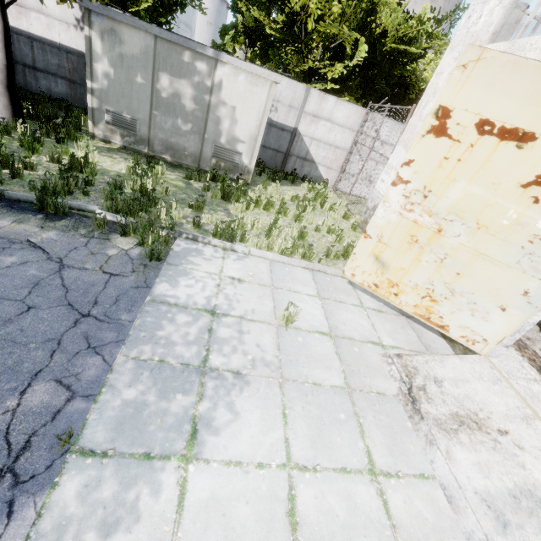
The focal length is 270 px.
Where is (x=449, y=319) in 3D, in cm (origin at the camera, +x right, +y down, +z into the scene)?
(317, 88, 480)

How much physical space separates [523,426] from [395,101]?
50.3ft

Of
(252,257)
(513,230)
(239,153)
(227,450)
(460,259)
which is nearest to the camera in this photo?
(227,450)

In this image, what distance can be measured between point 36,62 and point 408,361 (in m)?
16.3

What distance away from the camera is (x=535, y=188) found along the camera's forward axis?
3701 mm

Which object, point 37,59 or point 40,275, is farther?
point 37,59

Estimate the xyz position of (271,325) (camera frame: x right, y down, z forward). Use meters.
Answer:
(0.02, 0.87, 4.34)

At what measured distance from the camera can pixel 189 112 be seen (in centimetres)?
863

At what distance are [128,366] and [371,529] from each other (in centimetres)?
292

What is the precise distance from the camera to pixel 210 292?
4.53m

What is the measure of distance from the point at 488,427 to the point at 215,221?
631 centimetres

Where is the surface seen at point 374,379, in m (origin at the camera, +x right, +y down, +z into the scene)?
(1.57, 1.63, 4.07)

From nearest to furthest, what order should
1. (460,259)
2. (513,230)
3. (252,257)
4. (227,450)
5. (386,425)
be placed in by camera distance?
(227,450) < (386,425) < (513,230) < (460,259) < (252,257)

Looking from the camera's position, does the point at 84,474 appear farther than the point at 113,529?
Yes

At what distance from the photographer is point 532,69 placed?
3.37 meters

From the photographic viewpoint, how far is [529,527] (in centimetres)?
282

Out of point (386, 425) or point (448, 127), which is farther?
point (448, 127)

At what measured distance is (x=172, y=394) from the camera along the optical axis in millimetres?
2957

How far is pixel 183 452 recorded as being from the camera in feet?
8.36

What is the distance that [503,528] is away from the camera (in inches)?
110

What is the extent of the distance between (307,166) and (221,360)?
39.4ft

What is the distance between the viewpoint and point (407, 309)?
511 cm

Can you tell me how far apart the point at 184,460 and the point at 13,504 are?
1.20 m
